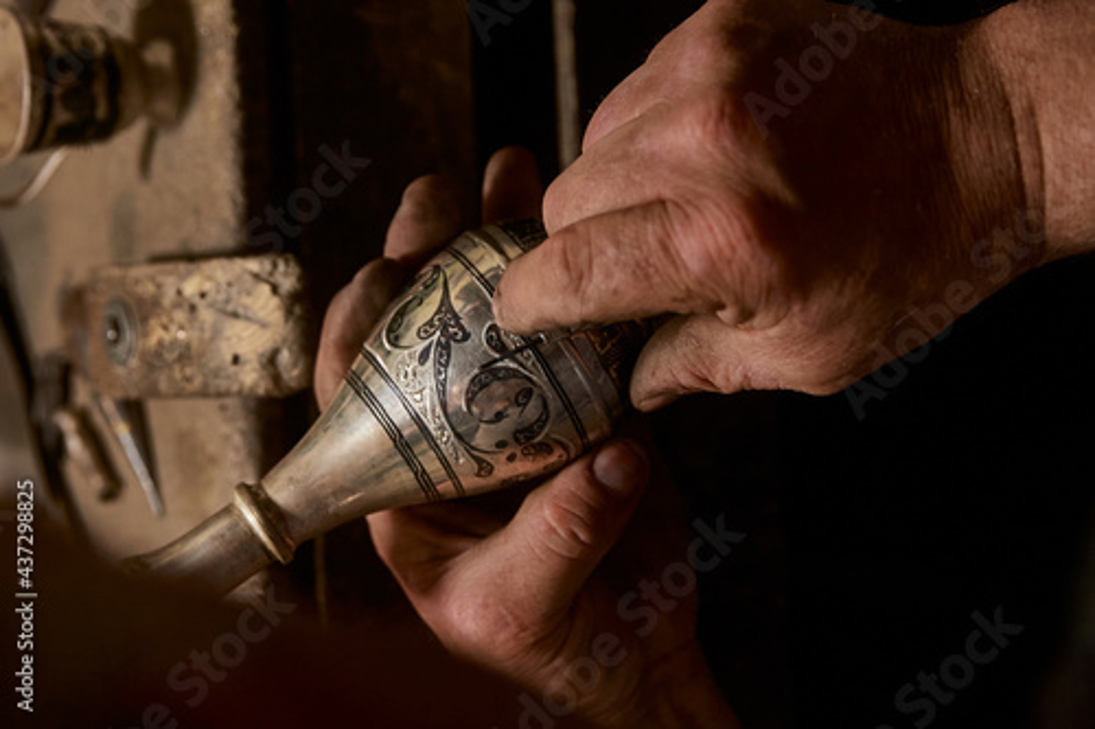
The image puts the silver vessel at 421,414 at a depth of 302 mm.
